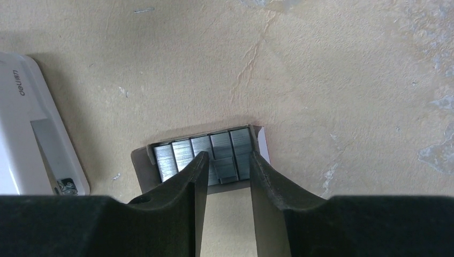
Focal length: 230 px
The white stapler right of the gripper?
no
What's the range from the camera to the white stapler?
approx. 12.8cm
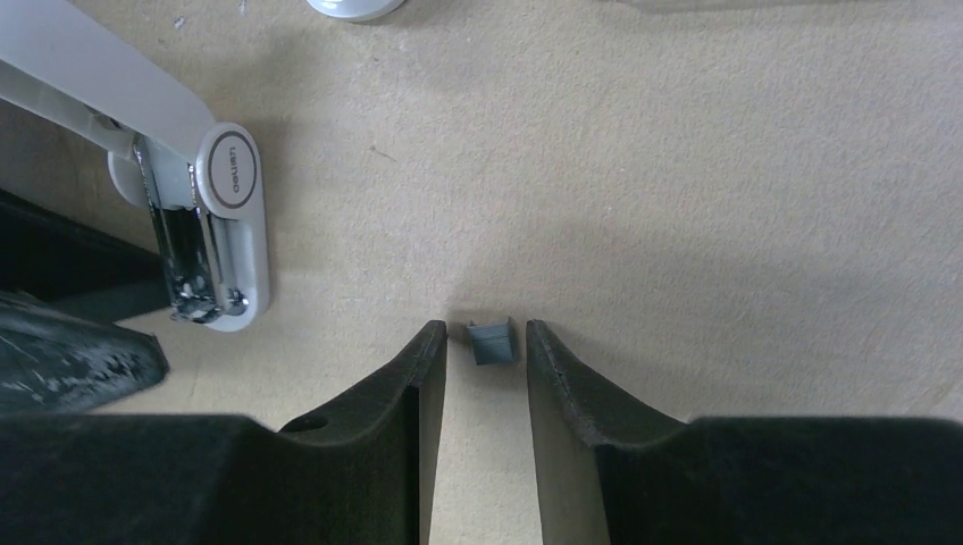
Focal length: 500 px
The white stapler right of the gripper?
no
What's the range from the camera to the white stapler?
approx. 9.7cm
